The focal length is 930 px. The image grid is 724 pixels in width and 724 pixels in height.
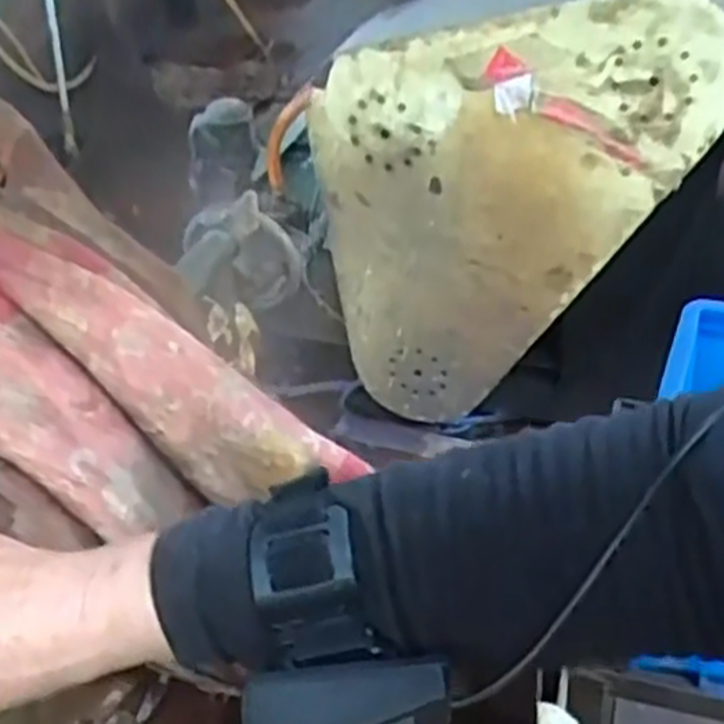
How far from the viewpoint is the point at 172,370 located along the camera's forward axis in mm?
545

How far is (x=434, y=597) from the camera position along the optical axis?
0.311 metres

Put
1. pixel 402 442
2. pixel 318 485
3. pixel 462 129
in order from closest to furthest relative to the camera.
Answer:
1. pixel 318 485
2. pixel 462 129
3. pixel 402 442

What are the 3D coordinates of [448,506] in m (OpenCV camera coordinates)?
(0.029, 0.049, 0.312)

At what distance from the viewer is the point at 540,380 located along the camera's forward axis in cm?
183.9

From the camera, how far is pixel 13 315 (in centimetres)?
51.5

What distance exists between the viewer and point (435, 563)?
31.1 cm

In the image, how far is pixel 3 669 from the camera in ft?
1.026

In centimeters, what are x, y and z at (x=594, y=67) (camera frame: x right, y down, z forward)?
(30.2, -37.9, 122.1)

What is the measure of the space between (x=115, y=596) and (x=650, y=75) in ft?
3.580

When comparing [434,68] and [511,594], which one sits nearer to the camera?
[511,594]

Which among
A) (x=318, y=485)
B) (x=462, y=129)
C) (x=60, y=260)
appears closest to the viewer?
(x=318, y=485)

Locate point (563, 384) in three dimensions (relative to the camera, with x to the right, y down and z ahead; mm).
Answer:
(408, 46, 1866)

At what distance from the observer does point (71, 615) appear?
1.044 ft

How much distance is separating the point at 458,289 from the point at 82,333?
1.010 m

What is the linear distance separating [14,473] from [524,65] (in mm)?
941

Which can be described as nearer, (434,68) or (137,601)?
(137,601)

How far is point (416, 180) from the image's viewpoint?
4.560ft

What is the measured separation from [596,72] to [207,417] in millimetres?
879

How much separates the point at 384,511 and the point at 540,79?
1.029 meters

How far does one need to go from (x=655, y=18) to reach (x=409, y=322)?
1.997 feet

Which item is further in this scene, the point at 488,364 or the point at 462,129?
the point at 488,364

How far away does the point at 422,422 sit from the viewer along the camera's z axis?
173.3 cm
